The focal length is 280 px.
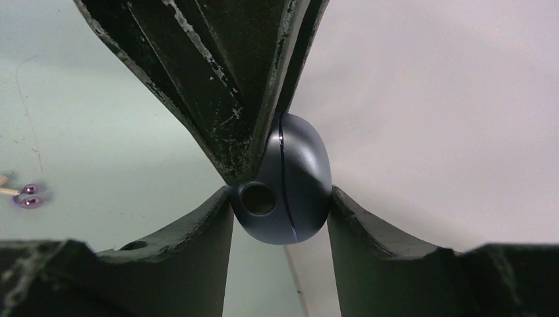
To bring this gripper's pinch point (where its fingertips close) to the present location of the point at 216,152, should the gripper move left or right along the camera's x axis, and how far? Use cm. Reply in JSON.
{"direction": "left", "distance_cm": 2.5}

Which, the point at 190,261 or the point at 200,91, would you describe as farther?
the point at 200,91

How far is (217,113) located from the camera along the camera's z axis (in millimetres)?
101

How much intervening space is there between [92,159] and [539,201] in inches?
24.80

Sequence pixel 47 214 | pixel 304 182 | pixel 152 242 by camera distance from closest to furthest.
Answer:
pixel 152 242, pixel 304 182, pixel 47 214

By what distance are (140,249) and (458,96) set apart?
504 mm

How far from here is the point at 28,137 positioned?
347mm

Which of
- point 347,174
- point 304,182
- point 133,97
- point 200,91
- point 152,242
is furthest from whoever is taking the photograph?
point 347,174

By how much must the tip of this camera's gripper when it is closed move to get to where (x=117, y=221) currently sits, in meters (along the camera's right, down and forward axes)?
(-0.228, 0.069, 0.241)

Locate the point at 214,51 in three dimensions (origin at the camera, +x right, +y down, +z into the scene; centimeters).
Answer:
(-2.1, -3.4, 8.9)

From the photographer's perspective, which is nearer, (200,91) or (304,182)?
(200,91)

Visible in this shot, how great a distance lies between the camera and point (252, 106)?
98 mm

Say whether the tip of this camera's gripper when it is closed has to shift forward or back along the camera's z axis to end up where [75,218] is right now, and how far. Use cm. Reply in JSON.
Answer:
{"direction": "forward", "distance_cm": 20.6}

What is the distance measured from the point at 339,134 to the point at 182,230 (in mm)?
507

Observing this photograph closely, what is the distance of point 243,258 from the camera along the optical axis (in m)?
0.535

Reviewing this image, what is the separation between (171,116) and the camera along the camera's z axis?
519 millimetres

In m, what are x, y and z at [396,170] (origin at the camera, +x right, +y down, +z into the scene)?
(0.205, 0.018, 0.507)

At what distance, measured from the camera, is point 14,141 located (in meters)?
0.336

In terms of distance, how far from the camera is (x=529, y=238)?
1.328ft

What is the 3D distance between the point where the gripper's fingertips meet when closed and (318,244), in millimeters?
494

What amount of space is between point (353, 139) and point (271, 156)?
1.507ft

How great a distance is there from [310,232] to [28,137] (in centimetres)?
39.6

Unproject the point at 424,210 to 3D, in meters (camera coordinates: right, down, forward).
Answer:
(0.245, 0.087, 0.483)

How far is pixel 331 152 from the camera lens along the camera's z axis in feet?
1.897

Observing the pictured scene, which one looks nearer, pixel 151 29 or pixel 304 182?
pixel 151 29

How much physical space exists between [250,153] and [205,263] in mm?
42

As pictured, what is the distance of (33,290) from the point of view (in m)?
0.033
